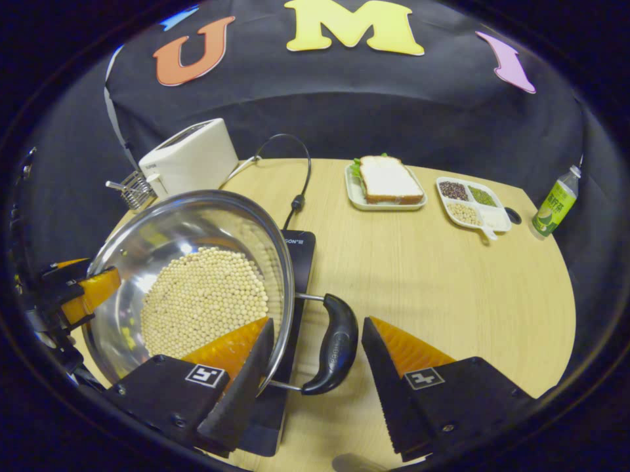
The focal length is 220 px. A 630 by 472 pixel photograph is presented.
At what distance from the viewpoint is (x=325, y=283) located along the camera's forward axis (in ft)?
0.92

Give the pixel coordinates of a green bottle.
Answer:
(552, 200)

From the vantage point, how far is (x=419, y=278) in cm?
27.0

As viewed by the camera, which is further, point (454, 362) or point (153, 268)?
point (153, 268)

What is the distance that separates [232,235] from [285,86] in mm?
495

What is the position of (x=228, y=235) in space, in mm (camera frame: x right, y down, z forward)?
(-103, -1, 238)

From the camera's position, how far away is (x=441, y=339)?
0.667 ft

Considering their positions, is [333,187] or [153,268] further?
[333,187]

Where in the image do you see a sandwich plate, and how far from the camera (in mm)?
(384, 180), 362 mm

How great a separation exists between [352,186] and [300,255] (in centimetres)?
23.2

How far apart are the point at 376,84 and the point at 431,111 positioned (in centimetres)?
16.9

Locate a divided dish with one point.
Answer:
[474,203]

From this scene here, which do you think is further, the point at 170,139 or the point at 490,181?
the point at 490,181

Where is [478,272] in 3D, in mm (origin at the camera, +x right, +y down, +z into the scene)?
(260, 64, 259)

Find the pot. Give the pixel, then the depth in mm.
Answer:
[160, 229], 228 mm

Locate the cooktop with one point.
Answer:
(294, 250)

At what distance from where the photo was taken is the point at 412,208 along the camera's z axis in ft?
1.15

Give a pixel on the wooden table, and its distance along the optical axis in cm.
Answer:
(455, 295), 24.2 cm

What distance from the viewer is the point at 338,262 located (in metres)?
0.30

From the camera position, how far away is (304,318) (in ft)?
0.80

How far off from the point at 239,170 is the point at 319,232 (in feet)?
1.05

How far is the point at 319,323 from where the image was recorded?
23.9 centimetres

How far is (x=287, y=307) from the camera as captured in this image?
0.419ft
